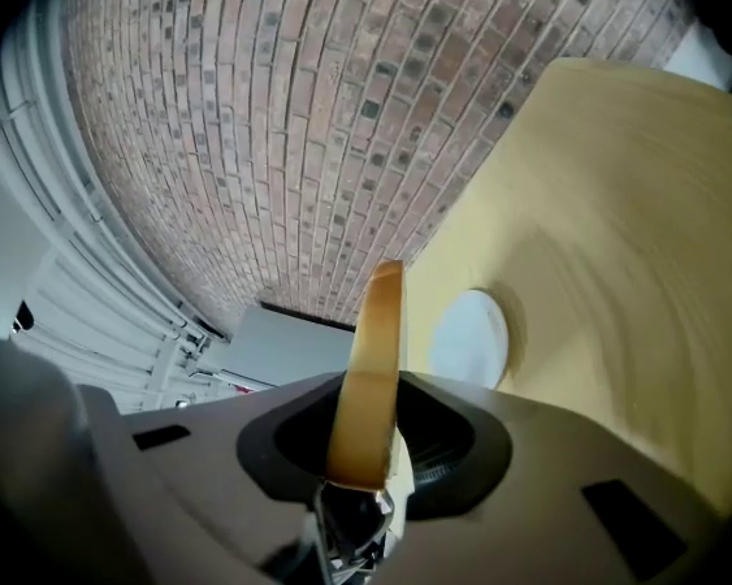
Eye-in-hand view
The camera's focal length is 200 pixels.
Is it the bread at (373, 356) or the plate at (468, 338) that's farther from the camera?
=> The plate
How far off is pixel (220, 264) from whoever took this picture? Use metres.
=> Roughly 1.130 metres
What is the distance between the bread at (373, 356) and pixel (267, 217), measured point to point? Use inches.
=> Roughly 33.2 inches
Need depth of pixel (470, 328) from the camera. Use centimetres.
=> Roughly 25.7 centimetres
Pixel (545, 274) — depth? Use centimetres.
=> Roughly 16.2 centimetres
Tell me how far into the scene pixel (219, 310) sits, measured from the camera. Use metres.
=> Roughly 1.964 metres
